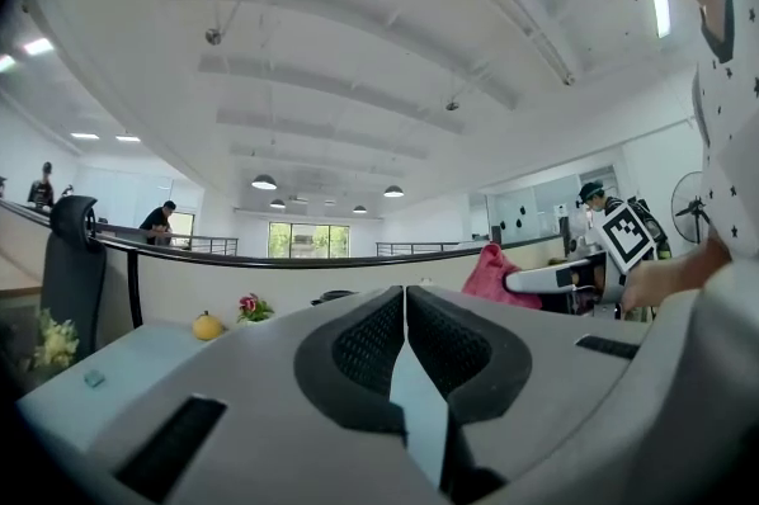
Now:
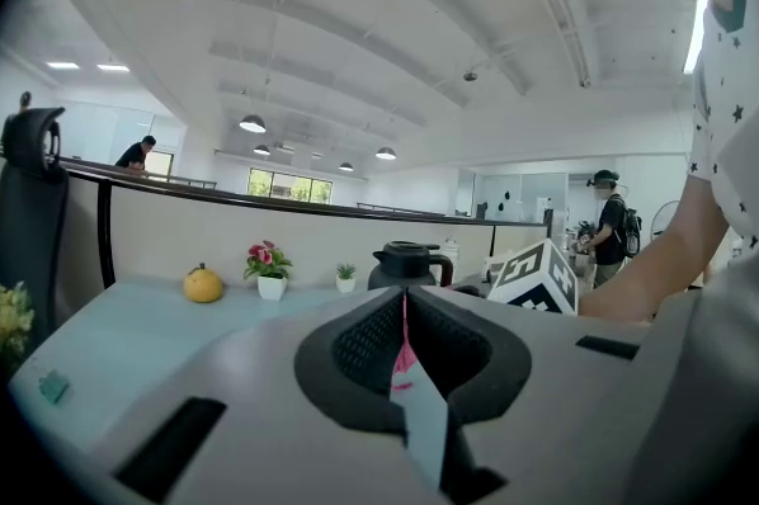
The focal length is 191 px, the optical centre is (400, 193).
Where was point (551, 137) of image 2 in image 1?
[550, 143]
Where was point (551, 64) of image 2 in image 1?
[530, 71]
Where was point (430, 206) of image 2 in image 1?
[446, 235]
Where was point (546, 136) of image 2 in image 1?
[545, 143]
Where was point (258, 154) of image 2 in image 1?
[274, 208]
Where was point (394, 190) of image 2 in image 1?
[408, 226]
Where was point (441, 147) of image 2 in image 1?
[446, 176]
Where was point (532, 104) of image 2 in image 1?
[524, 115]
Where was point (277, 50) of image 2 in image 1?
[277, 112]
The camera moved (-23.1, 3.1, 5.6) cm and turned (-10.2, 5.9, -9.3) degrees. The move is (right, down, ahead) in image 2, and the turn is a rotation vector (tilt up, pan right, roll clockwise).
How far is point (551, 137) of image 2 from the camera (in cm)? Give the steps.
Same point in image 1: (550, 143)
Lens distortion: too large to triangulate
Estimated depth ≈ 290.3 cm
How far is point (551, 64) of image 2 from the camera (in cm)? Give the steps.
Same point in image 1: (530, 71)
Lens distortion: too large to triangulate
Estimated depth ≈ 225.1 cm
